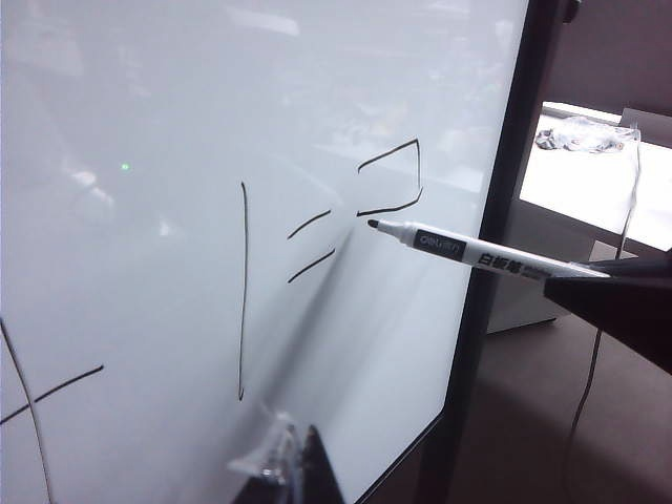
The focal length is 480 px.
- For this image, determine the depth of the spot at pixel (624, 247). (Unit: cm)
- 78.6 centimeters.
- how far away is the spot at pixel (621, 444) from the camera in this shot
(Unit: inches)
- 52.6 inches.
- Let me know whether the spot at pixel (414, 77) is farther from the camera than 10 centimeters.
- Yes.
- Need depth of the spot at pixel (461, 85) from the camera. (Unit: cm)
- 32.7 centimeters.
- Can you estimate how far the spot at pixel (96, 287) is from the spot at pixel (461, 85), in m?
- 0.261 meters.
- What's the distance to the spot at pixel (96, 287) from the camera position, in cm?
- 17.9 centimeters.
